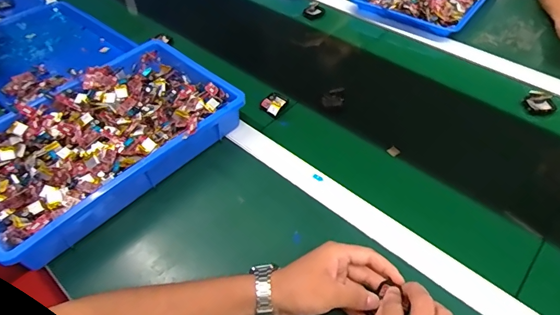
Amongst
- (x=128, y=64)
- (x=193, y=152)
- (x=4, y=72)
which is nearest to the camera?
(x=193, y=152)

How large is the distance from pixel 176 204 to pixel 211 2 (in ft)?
3.623

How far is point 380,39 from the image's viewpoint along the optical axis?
2.671 feet

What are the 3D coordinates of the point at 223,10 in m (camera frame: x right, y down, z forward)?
(-0.210, -0.549, 1.467)

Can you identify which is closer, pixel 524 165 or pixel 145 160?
pixel 145 160

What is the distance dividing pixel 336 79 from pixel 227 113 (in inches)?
34.12

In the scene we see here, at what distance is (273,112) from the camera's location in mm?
647

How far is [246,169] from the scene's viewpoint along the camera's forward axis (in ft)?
1.856

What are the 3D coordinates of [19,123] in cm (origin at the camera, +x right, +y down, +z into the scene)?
(-38.0, -5.0, 58.1)

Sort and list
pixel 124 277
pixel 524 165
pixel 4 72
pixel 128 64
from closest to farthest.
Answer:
pixel 124 277, pixel 128 64, pixel 4 72, pixel 524 165

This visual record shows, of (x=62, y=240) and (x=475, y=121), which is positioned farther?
(x=475, y=121)

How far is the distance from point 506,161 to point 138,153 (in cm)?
107.4

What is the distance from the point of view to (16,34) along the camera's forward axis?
2.717 feet

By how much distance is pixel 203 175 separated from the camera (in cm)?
57.6

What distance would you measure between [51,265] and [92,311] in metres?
0.136

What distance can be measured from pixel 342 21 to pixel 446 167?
59.7cm

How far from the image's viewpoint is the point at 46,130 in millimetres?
583

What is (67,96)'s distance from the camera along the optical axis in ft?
2.011

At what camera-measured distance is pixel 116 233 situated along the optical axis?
0.529 m

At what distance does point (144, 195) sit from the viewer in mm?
559

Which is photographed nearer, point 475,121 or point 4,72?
point 4,72

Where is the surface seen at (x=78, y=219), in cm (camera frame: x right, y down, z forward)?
(-24.3, 7.4, 48.4)

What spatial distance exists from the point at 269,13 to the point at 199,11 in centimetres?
26.1
